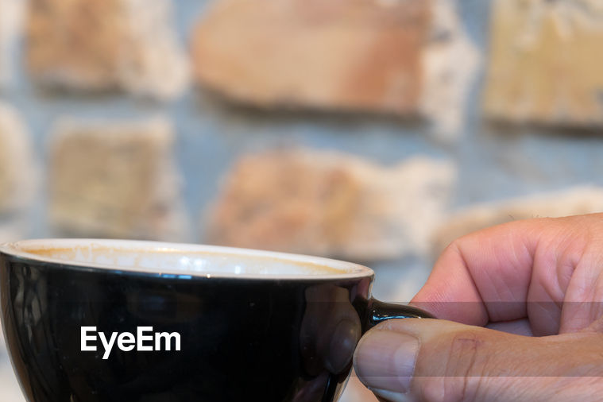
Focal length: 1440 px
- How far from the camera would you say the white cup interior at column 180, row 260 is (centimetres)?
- The white cup interior at column 180, row 260 sits about 39.6 cm away.
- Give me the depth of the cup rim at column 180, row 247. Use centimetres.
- The cup rim at column 180, row 247 sits about 39.7 cm away.
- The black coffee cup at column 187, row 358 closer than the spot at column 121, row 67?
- yes
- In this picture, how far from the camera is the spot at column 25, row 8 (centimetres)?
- It's about 58.0 cm away.
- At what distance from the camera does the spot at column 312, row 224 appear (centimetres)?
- Around 51.1 cm.
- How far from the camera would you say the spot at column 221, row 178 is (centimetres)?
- About 53.8 cm.
